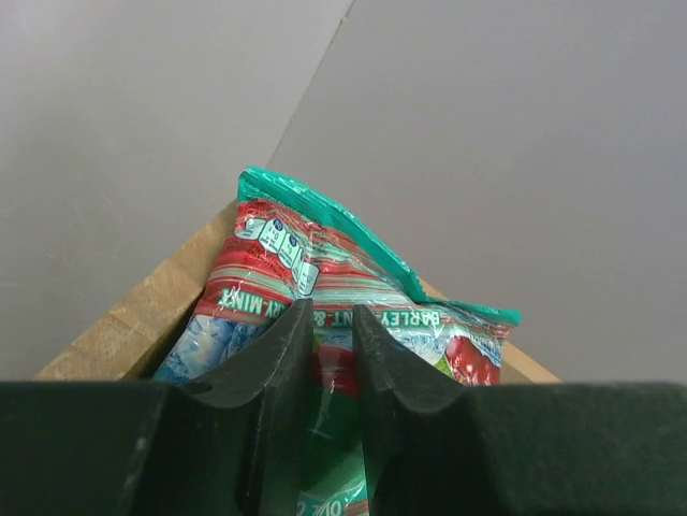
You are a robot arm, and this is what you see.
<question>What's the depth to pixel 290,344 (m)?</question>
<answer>about 0.101 m</answer>
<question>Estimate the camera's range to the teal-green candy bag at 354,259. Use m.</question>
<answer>about 0.153 m</answer>
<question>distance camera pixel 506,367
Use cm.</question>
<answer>about 18.4 cm</answer>
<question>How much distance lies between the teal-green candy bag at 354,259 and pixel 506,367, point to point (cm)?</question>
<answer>about 8.8 cm</answer>
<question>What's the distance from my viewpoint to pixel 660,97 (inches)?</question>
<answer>about 11.0 in</answer>
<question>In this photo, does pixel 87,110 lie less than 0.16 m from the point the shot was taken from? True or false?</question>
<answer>false</answer>
